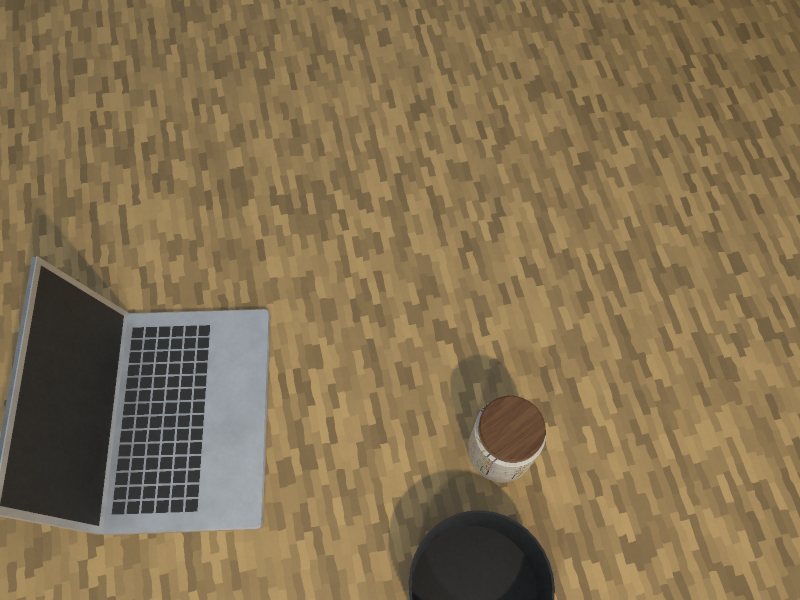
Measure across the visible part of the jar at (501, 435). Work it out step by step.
Physical span ~ 8.4 cm
Edges: (475, 423), (538, 454)
Span in the image = sqrt((538 - 475)**2 + (454 - 423)**2) = 70 px
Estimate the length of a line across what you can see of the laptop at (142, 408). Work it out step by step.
Physical span ~ 32.5 cm
Edges: (9, 385), (266, 430)
Span in the image = sqrt((266 - 9)**2 + (430 - 385)**2) = 261 px
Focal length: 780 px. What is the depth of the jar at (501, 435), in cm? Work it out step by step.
Depth = focal length * physical span / span in the image = 780 * 8.4 / 70 = 93.6 cm
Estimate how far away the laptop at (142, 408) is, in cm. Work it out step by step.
Depth = focal length * physical span / span in the image = 780 * 32.5 / 261 = 97.1 cm
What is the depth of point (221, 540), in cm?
101.2
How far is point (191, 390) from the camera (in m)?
1.08
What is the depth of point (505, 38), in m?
1.36
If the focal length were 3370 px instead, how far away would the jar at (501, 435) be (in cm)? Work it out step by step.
Depth = focal length * physical span / span in the image = 3370 * 8.4 / 70 = 404.4 cm
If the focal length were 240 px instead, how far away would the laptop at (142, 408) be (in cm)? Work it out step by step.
Depth = focal length * physical span / span in the image = 240 * 32.5 / 261 = 29.9 cm
